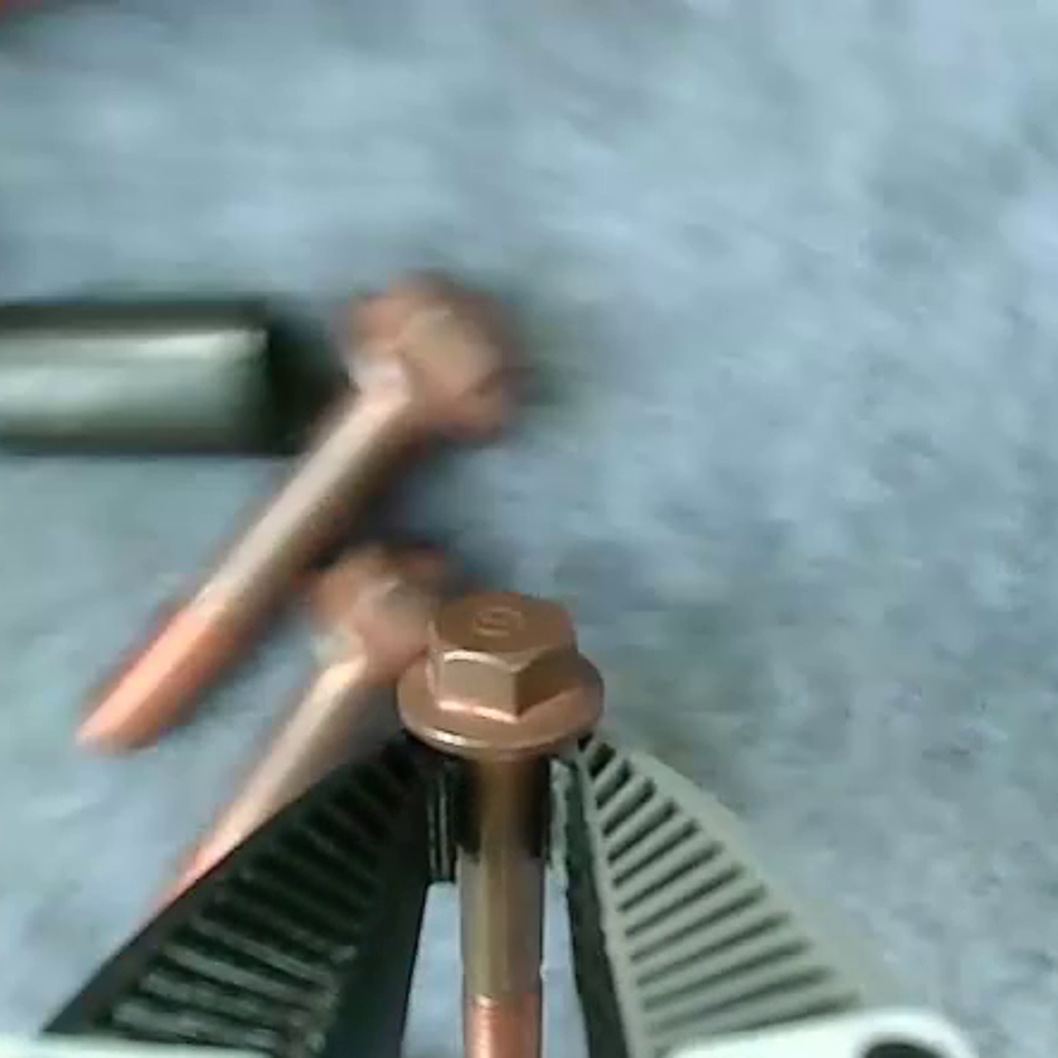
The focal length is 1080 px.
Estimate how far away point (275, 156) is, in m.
0.119
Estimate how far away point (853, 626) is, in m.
0.127
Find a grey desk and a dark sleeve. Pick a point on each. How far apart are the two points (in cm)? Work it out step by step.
Grey desk: pixel (970, 359), depth ≈ 11.6 cm
Dark sleeve: pixel (111, 376), depth ≈ 12.1 cm
Difference across the image ≈ 9.4 cm
Depth difference = 12.1 − 11.6 = 0.5 cm
Distance = √(difference across the image² + depth difference²) = √(9.4² + 0.5²) = 9.4 cm
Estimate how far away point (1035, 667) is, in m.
0.125
